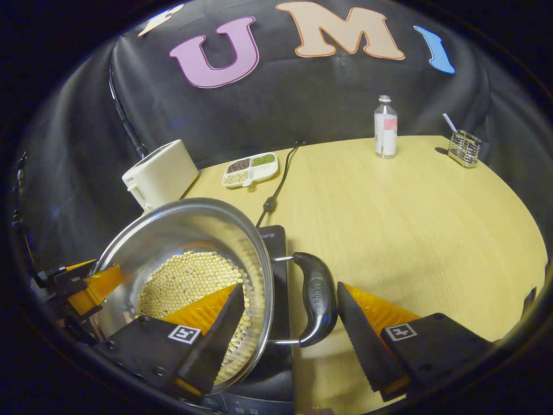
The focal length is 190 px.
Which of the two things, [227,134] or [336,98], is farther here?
[227,134]

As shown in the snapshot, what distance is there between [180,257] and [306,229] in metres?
0.218

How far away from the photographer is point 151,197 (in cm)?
40.6

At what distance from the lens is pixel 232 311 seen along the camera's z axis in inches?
4.29

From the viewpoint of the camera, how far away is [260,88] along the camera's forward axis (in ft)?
1.534

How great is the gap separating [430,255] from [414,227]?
66 mm

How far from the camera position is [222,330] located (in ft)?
0.276

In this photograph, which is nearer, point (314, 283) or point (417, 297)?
point (314, 283)

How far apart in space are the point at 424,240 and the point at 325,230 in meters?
0.174

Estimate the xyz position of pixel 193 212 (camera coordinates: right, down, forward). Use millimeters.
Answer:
(-109, 7, 225)

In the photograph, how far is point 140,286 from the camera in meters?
0.211

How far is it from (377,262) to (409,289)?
0.070 m

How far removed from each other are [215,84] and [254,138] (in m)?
0.265

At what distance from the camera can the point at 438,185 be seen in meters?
0.304

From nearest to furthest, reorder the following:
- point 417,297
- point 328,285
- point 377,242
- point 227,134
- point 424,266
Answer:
point 328,285
point 417,297
point 424,266
point 377,242
point 227,134

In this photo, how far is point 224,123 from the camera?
0.563 m

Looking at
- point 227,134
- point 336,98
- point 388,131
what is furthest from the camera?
point 227,134

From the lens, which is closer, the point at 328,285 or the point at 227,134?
the point at 328,285

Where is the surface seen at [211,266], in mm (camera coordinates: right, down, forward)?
(-87, 87, 225)

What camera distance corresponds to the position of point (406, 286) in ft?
0.608

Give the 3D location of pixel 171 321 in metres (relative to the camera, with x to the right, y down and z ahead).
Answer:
(-0.064, 0.075, 0.077)

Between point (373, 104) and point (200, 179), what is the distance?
2.145 feet

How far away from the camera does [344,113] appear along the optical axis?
51.2cm
